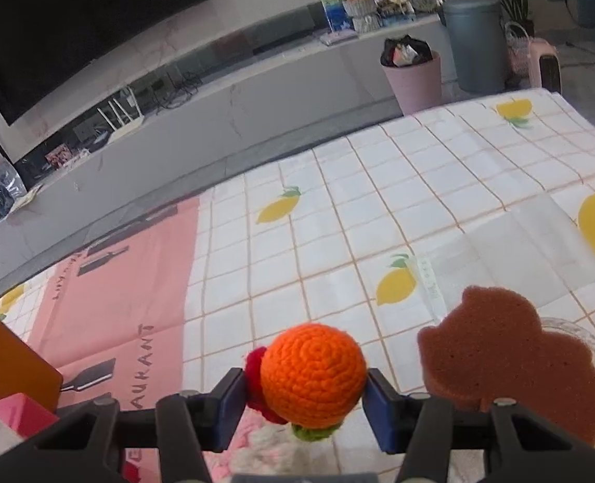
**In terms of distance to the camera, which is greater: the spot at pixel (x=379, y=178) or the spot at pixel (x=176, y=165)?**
spot at pixel (x=176, y=165)

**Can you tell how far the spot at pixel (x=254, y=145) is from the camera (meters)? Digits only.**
1.67

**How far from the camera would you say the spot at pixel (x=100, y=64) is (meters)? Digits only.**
1.56

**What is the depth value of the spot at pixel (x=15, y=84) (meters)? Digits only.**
1.43

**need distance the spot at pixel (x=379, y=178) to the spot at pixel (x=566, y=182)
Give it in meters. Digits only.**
0.20

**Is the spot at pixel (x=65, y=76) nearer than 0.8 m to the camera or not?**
no

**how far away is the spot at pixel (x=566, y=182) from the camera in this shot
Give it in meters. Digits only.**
0.31

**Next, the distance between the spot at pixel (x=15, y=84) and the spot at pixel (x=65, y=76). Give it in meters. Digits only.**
0.29

